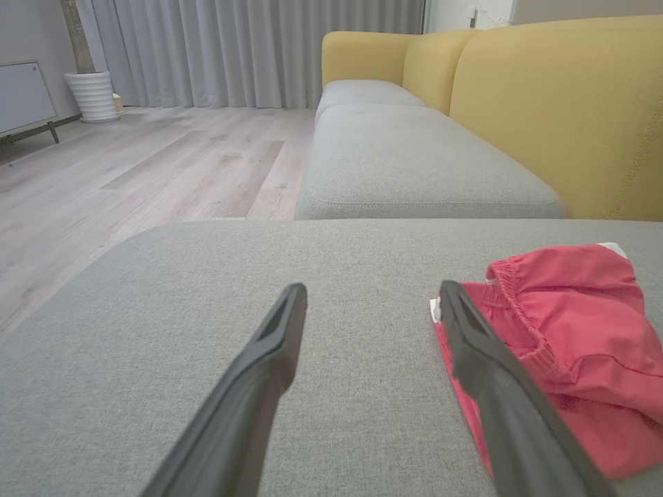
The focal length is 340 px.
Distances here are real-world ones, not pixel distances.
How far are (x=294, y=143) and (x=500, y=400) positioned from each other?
7.989 feet

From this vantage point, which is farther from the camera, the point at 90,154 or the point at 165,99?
the point at 165,99

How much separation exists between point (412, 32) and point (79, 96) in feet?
9.741

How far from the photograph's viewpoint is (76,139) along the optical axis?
2486 mm

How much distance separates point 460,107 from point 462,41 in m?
0.342

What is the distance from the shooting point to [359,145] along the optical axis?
0.856m

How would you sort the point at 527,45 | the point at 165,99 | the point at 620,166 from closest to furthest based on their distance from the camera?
1. the point at 620,166
2. the point at 527,45
3. the point at 165,99

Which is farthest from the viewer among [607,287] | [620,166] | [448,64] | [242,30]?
[242,30]

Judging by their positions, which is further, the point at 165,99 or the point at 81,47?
the point at 165,99

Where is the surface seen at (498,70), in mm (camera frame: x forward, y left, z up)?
(1053, -541, 581)

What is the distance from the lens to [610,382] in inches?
6.53

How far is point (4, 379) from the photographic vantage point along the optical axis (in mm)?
273

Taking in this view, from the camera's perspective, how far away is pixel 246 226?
1.605 ft

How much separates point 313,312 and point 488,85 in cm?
116.7

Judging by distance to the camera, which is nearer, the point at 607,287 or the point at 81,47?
the point at 607,287

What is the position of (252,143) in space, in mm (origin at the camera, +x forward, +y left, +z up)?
(2382, 528, 712)

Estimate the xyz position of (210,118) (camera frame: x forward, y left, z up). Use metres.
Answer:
(3.155, 1.064, 1.154)

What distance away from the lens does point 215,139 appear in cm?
247.9

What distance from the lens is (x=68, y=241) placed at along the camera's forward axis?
122.8cm

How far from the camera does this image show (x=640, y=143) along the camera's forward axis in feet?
1.751

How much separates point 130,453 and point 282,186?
4.952 ft

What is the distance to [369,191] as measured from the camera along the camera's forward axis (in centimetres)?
65.4

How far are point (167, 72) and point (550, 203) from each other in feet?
12.785
